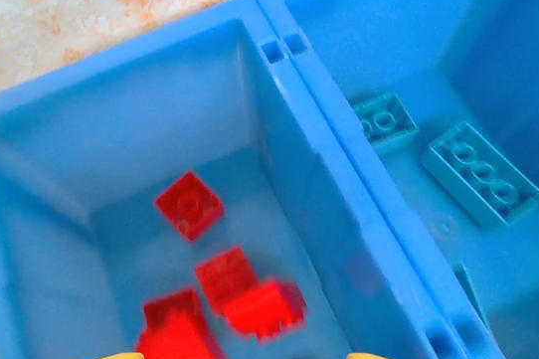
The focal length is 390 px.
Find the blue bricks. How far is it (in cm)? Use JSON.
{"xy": [482, 176], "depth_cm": 24.3}
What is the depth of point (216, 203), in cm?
24.4
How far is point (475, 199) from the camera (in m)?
0.239
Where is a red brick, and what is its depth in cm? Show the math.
Pixel: (189, 204)
Opposite edges: (171, 185), (210, 226)
Apparent span = sqrt((210 - 171)**2 + (226 - 185)**2) = 57 px
Actual span ~ 3.6 cm
Distance from the camera = focal length * actual span / apparent span = 390 * 3.6 / 57 = 24.6 cm
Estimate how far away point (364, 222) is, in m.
0.144
